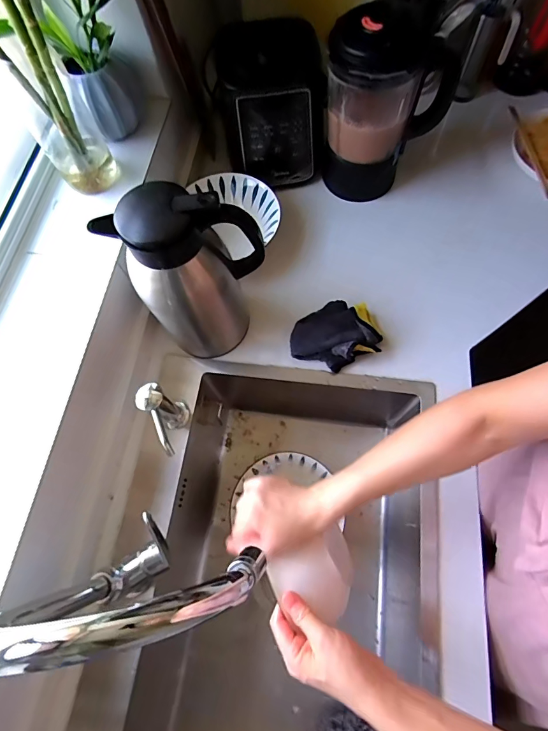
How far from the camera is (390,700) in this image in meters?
0.38

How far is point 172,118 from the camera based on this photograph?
0.71 m

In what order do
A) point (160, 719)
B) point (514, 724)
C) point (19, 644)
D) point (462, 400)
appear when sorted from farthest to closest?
point (160, 719) > point (514, 724) > point (462, 400) > point (19, 644)

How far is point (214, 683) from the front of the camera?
2.533 feet

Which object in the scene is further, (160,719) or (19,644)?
(160,719)

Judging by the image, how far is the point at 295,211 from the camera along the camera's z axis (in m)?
0.78

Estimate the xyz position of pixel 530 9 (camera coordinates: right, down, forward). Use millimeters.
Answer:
(473, -655, 675)

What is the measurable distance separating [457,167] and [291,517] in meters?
0.69

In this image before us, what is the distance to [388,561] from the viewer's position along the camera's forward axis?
72.0 cm

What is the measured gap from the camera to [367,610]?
71.6 cm

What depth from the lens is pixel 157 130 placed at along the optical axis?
0.66 m

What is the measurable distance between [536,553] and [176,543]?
0.54 m

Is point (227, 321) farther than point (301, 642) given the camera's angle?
Yes

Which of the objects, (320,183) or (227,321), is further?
(320,183)

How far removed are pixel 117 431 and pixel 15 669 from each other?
436 millimetres

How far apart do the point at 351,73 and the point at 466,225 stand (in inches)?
14.29

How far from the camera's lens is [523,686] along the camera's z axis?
1.631 feet

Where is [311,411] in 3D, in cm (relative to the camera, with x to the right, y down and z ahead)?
(7.6, 8.9, 77.9)

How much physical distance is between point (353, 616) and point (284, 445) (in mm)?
322

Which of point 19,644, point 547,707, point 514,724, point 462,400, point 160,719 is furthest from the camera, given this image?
point 160,719

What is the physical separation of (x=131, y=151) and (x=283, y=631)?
71.6 cm

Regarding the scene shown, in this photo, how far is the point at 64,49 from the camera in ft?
1.77

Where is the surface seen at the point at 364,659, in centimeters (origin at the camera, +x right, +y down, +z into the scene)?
(9.1, 29.2, 40.3)
